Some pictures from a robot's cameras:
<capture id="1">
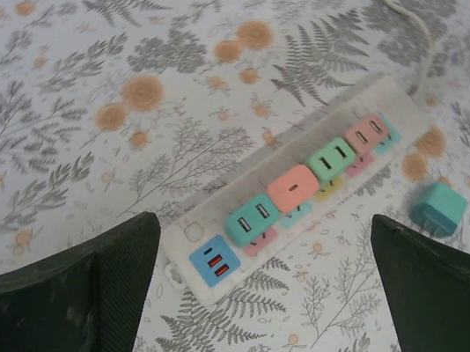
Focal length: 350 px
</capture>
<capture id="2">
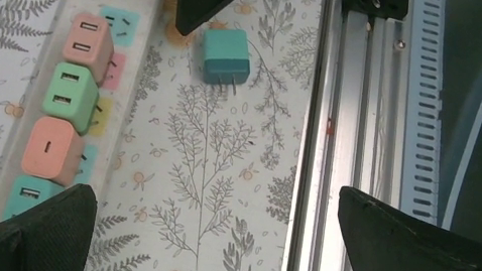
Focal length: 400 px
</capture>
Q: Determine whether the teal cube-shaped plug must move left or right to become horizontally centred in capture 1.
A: left
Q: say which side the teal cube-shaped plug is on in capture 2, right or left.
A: left
